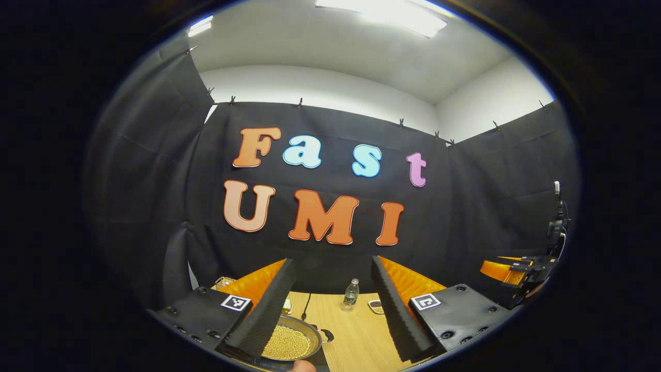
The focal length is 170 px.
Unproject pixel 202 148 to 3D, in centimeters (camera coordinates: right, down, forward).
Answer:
(-84.7, -29.4, 82.3)

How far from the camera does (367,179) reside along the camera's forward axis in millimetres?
990

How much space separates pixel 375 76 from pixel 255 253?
199.8 cm

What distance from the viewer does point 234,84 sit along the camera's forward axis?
108.6 cm

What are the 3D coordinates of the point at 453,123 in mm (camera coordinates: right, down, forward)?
(1200, -703, 1170)

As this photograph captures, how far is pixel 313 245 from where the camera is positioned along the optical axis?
0.875 m

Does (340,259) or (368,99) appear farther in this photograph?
(368,99)

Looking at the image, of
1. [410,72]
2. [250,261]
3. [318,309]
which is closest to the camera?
[318,309]

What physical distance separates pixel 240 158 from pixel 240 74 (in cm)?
125.3

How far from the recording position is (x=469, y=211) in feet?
2.448

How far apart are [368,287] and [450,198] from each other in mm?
912

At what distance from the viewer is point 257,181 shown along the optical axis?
0.870 metres

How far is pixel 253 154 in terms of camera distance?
89.4cm

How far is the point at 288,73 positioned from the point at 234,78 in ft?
1.887

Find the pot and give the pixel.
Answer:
(297, 338)

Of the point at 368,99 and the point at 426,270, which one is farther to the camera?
the point at 368,99

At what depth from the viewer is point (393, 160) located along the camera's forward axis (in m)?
1.038

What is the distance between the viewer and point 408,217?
3.194 ft
